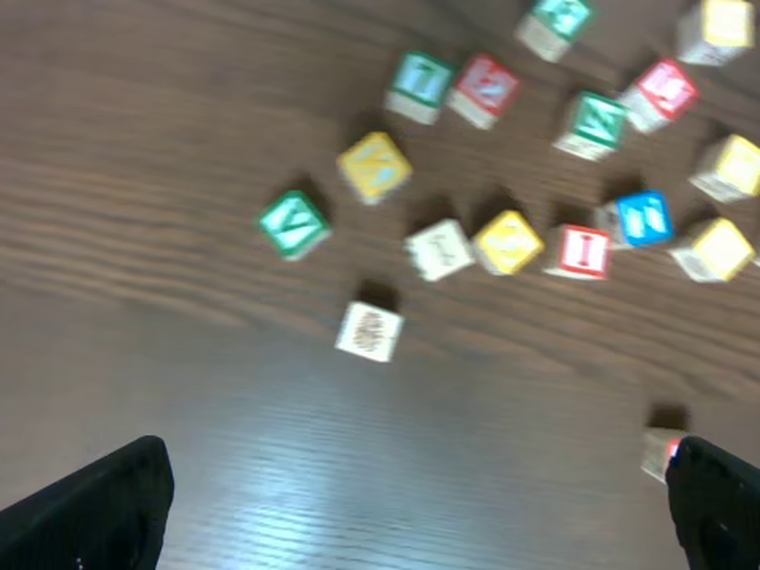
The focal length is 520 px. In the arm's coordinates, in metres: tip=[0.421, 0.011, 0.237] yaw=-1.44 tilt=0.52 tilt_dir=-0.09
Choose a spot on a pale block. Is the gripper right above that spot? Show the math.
Pale block: at (371, 325)
Going straight down, the gripper lands at: (368, 358)
Offset right in the picture ≈ 0.002 m
Offset up in the picture ≈ 0.020 m
Picture right, in the arm's axes = (cos(yaw), sin(yaw)) = (cos(-1.44), sin(-1.44)) = (0.130, -0.991)
Picture up, in the arm's axes = (-sin(yaw), cos(yaw)) = (0.991, 0.130)
Move = offset right × picture right + offset up × picture up = 0.002 × (0.130, -0.991) + 0.020 × (0.991, 0.130) = (0.020, 0.001) m
Target = tip + move = (0.421, 0.011) + (0.020, 0.001) = (0.441, 0.012) m
Length of the move = √(0.020² + 0.001²) = 0.02002 m
Lined up (within 0.02 m)? 0.02002 ≥ 0.02, so no
